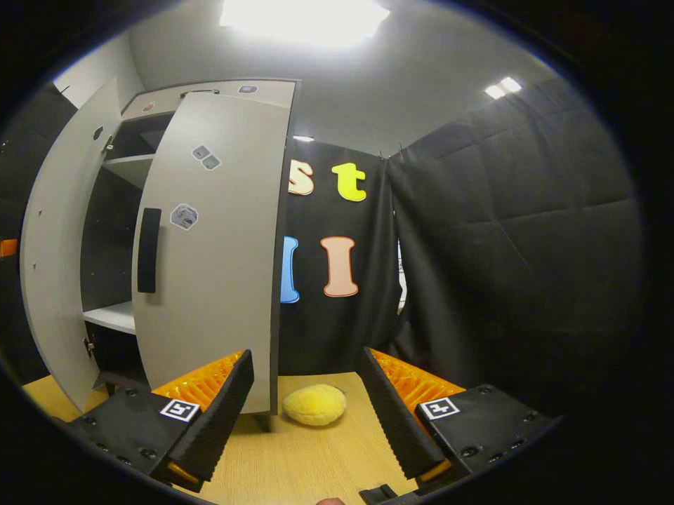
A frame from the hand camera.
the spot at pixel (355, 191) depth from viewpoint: 115 cm
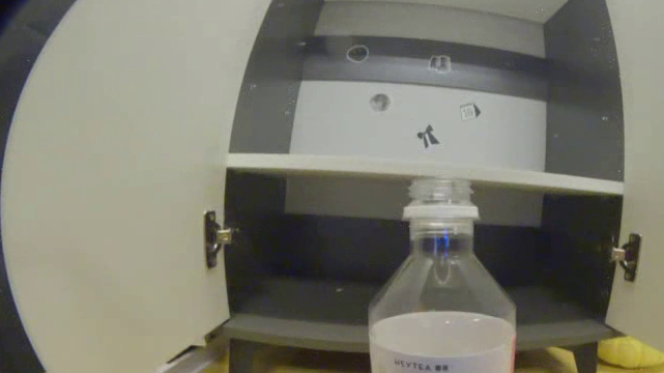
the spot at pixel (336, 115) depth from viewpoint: 61 cm
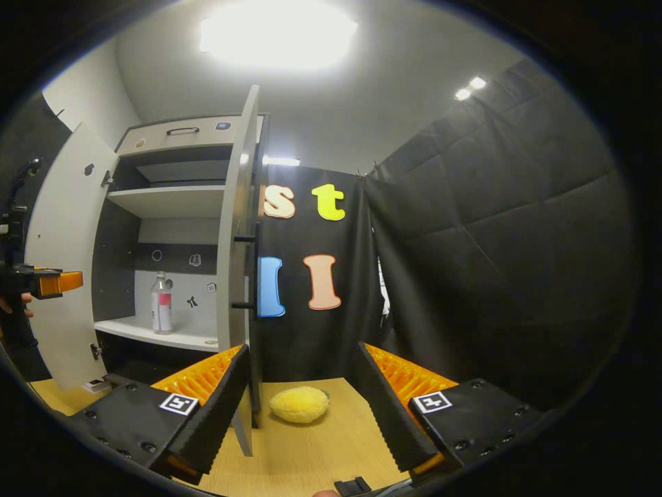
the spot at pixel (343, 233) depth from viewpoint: 121 cm
